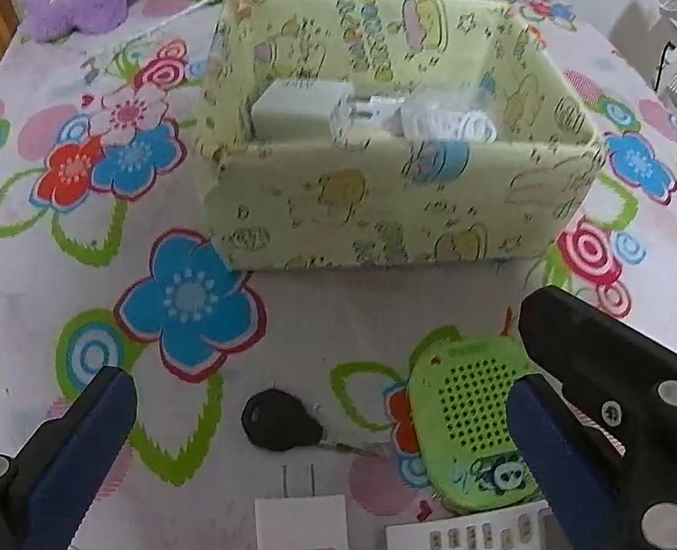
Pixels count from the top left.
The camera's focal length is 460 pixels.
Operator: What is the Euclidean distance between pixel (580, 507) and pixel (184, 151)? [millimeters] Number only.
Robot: 311
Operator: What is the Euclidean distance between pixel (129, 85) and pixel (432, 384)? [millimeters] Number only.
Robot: 336
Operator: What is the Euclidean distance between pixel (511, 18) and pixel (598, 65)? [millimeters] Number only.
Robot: 229
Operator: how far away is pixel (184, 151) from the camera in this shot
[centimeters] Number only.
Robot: 30.4
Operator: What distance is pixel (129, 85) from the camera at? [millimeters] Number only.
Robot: 341
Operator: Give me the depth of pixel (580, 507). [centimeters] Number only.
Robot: 6.7
